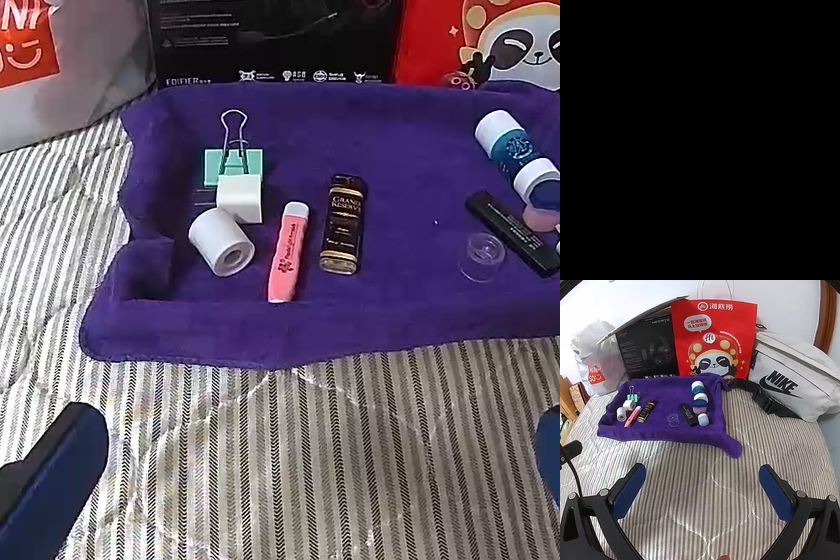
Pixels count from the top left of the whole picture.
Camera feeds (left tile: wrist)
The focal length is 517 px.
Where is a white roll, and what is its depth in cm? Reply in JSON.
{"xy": [221, 242], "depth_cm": 29.5}
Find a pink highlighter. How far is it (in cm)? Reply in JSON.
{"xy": [289, 253], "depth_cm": 31.0}
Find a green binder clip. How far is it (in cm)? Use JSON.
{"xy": [232, 160], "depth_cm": 35.3}
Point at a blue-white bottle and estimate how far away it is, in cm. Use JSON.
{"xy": [508, 144], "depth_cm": 36.6}
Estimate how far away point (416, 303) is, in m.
0.268
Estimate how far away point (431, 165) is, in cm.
38.9
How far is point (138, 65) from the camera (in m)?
0.408
